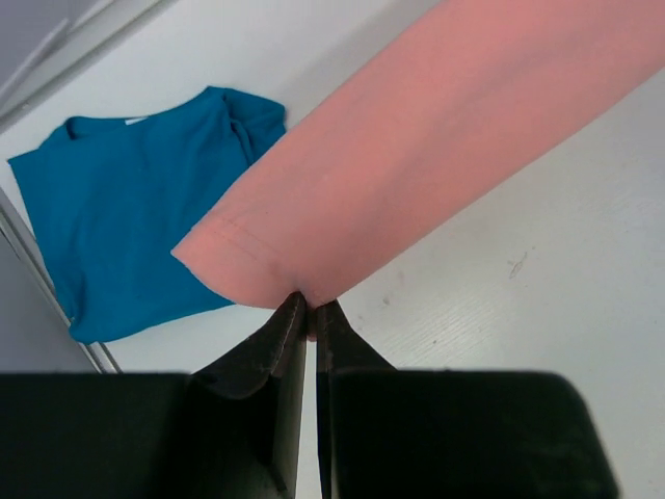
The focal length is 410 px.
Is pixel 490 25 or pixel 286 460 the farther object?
pixel 490 25

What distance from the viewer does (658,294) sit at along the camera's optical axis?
0.382 metres

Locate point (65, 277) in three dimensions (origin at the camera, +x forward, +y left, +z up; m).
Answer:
(0.417, 0.272, -0.022)

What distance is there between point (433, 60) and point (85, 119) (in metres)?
0.386

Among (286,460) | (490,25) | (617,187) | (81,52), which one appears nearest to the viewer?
(286,460)

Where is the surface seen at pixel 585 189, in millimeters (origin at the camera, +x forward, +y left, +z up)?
(383, -245, 63)

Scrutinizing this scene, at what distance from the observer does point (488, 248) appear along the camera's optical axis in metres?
0.394

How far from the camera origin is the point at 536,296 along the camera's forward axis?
0.392 metres

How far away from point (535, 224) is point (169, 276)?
0.358 meters

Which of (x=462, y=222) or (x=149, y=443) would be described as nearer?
(x=149, y=443)

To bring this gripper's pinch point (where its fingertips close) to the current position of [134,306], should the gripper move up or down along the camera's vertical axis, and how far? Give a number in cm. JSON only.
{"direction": "down", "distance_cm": 3.3}

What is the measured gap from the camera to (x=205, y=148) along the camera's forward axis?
0.388 meters

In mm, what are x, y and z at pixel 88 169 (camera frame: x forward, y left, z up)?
(409, 243, 88)

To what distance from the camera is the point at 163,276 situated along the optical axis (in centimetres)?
39.6

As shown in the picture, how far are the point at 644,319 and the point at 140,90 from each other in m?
0.550

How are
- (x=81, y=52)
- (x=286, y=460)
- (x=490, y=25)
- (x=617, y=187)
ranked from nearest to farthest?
(x=286, y=460) → (x=490, y=25) → (x=617, y=187) → (x=81, y=52)

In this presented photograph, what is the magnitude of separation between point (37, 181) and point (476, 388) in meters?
0.503

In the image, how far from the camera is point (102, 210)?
407 mm

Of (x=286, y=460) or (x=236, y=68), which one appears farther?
(x=236, y=68)

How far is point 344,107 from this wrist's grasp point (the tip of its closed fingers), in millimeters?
95

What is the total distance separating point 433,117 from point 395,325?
0.847 feet

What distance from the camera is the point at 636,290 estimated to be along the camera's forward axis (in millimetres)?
384

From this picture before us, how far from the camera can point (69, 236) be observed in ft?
1.363

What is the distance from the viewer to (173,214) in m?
0.395

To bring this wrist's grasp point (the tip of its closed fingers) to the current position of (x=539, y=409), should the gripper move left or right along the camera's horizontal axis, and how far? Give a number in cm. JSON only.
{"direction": "right", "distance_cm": 2.3}

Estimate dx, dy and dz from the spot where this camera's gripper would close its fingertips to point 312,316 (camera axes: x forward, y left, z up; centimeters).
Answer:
(-3.3, -0.1, 0.0)

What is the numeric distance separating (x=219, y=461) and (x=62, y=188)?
1.525 feet
